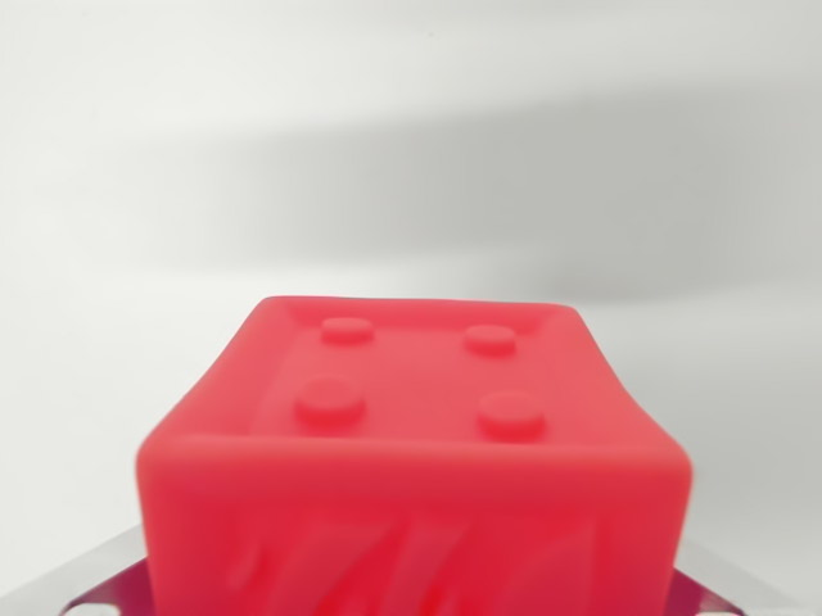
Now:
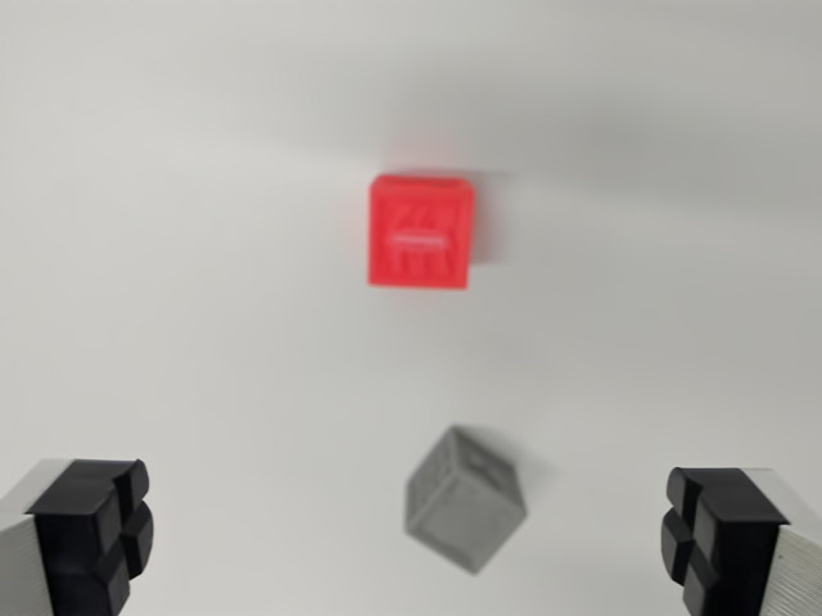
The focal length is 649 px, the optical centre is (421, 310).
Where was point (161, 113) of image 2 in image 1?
out of view
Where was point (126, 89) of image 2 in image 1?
out of view
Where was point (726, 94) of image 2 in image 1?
out of view
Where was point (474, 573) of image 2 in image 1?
out of view
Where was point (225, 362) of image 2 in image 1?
[88, 417]
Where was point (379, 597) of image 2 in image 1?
out of view
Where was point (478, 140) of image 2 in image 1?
out of view
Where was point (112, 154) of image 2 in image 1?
out of view
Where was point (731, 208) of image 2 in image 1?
out of view
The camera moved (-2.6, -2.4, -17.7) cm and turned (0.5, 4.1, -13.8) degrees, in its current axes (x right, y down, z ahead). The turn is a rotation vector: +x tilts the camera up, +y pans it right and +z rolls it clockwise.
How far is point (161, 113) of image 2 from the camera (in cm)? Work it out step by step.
Same point in image 1: out of view, so can't triangulate
Estimated depth: about 37.6 cm
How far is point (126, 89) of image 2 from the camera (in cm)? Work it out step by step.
Same point in image 1: out of view, so can't triangulate
Estimated depth: about 37.2 cm
